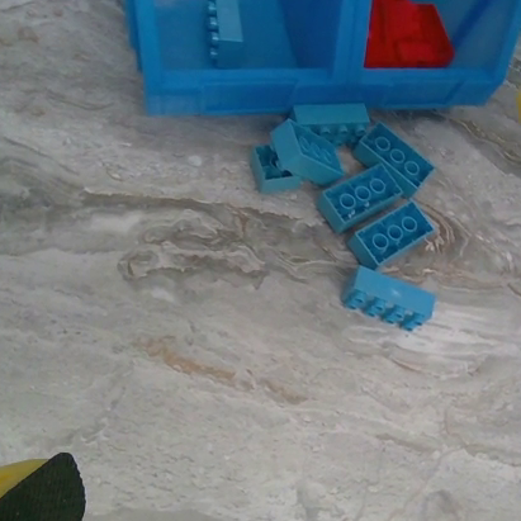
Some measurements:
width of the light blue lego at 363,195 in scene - 4 cm
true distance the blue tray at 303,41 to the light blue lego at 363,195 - 15 cm
